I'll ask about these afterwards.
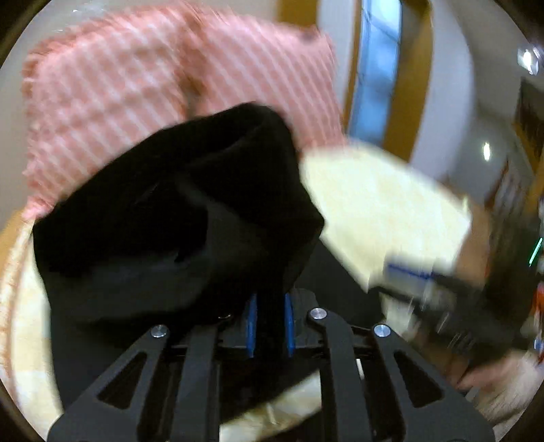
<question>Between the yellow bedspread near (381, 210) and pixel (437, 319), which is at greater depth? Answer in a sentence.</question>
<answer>Between the yellow bedspread near (381, 210) and pixel (437, 319), the more distant from the lens is the yellow bedspread near (381, 210).</answer>
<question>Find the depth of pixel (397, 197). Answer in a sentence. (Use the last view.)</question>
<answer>Along the camera's viewing axis, pixel (397, 197) is 0.403 metres out.</answer>
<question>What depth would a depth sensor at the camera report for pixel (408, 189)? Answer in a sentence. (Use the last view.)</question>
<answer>The range from the camera to pixel (408, 189) is 0.454 metres.</answer>
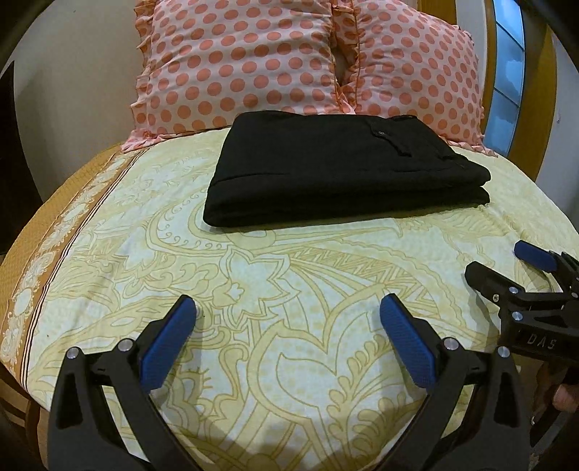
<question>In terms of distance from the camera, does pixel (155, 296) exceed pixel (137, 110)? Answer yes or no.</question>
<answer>no</answer>
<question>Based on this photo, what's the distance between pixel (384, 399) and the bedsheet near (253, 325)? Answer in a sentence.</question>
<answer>The straight-line distance between pixel (384, 399) and the bedsheet near (253, 325) is 0.080 metres.</answer>
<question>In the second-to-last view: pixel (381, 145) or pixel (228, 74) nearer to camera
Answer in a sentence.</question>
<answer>Comparing pixel (381, 145) and pixel (228, 74), the smaller distance from the camera belongs to pixel (228, 74).</answer>
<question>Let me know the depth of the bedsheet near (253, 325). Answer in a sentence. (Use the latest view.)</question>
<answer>The z-distance from the camera to the bedsheet near (253, 325) is 0.114 metres.</answer>
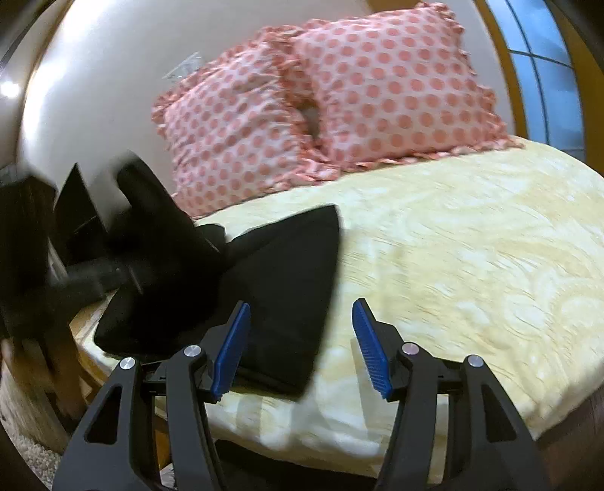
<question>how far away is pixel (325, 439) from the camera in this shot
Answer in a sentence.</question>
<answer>The camera is separated from pixel (325, 439) by 0.093 metres.</answer>
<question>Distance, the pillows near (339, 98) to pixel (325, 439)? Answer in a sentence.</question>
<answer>Taking depth into account, the pillows near (339, 98) and pixel (325, 439) are 0.526 metres apart.</answer>
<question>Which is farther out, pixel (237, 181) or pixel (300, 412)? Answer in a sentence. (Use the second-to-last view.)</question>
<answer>Depth comparison of pixel (237, 181) and pixel (300, 412): the farther is pixel (237, 181).</answer>
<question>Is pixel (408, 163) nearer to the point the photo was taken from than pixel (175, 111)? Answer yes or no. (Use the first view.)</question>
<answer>no</answer>
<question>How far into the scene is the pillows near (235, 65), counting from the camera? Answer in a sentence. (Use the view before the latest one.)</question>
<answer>Relative to the camera, the pillows near (235, 65) sit at a depth of 0.316 metres.</answer>
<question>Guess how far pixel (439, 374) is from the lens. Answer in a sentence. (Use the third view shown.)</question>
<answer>The distance between the camera and pixel (439, 374) comes out to 0.062 metres.</answer>
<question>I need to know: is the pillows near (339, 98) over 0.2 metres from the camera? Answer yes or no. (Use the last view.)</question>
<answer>yes</answer>
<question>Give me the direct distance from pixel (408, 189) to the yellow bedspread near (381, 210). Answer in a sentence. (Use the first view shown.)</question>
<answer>The segment joining pixel (408, 189) and the yellow bedspread near (381, 210) has a length of 0.203 metres.</answer>
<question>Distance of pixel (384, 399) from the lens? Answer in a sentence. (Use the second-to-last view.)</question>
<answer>From the lens, pixel (384, 399) is about 0.080 metres away.</answer>
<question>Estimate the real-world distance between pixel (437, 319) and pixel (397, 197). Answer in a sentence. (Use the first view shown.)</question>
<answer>Between pixel (437, 319) and pixel (397, 197), the distance is 0.369 metres.</answer>
